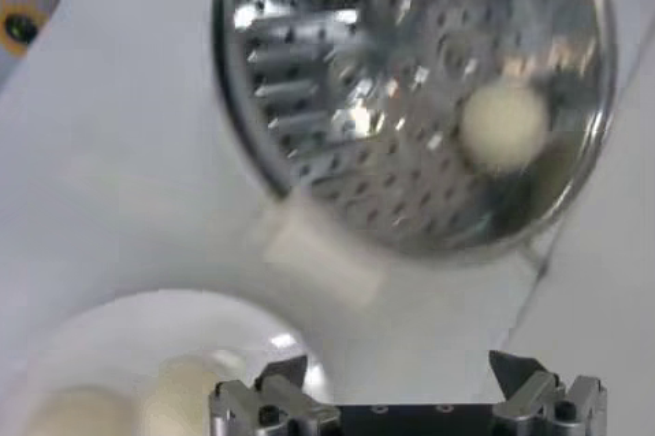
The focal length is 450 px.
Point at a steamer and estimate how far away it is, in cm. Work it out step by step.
Location: (391, 125)
Edges: (235, 128), (605, 128)
Apparent size = 605 − 235 = 370 px
Actual size ≈ 27.2 cm
Distance from the camera = focal length × actual size / apparent size = 450 × 27.2 / 370 = 33.1 cm
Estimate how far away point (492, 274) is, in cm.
57.9
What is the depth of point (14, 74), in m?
0.371
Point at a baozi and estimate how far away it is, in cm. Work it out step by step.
Location: (503, 125)
Edges: (471, 159), (536, 93)
Apparent size = √((536 − 471)² + (159 − 93)²) = 93 px
Actual size ≈ 7.3 cm
Distance from the camera = focal length × actual size / apparent size = 450 × 7.3 / 93 = 35.3 cm
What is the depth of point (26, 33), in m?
0.768
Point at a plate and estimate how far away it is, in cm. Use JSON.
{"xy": [104, 328], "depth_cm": 39.4}
